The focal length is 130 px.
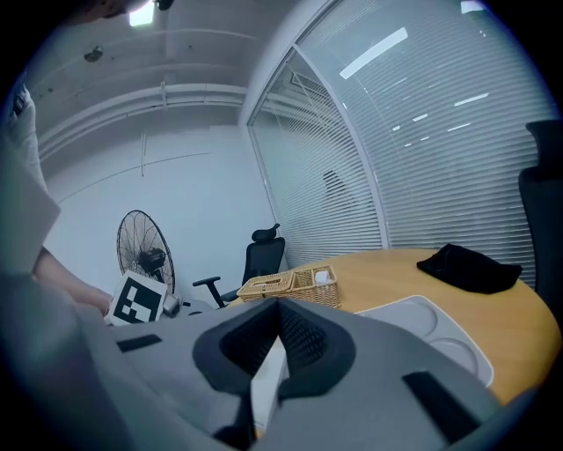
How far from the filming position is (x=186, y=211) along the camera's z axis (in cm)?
118.1

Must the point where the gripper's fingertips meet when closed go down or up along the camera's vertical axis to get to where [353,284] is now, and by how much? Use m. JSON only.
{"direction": "down", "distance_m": 0.139}

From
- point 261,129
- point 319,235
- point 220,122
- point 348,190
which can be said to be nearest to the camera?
point 348,190

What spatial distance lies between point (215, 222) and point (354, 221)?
125.5 centimetres

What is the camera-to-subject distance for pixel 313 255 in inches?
42.88

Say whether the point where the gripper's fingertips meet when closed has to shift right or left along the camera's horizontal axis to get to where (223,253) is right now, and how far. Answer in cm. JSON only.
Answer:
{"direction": "left", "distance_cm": 60.8}

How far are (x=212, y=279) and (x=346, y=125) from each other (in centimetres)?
139.8

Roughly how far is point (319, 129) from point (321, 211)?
541mm

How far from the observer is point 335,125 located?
24.31 inches

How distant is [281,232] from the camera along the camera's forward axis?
144.9 centimetres

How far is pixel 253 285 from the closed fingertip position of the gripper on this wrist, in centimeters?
35.5

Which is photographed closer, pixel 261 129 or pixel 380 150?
pixel 380 150

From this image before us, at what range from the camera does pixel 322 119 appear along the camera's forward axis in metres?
0.665

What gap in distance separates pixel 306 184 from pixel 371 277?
754mm

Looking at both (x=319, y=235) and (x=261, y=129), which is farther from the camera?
(x=261, y=129)

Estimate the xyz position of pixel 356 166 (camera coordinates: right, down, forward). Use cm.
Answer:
(39.1, -32.4, 61.0)

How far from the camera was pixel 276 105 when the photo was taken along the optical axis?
0.931 meters

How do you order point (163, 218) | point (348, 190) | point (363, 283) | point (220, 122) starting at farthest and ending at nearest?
point (220, 122), point (163, 218), point (348, 190), point (363, 283)

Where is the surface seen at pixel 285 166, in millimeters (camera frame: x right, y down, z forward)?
(28, -535, 1094)

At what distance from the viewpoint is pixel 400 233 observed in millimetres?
509

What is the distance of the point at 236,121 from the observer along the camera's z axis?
4.942 feet

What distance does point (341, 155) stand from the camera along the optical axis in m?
0.657

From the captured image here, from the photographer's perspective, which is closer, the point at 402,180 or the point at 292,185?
the point at 402,180

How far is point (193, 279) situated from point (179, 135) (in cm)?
169.1

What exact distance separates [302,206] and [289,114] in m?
0.756

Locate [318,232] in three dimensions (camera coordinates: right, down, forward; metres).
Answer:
(0.269, 0.034, 0.982)

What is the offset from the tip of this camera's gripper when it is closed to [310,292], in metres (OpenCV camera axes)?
(0.085, 0.119, 0.230)
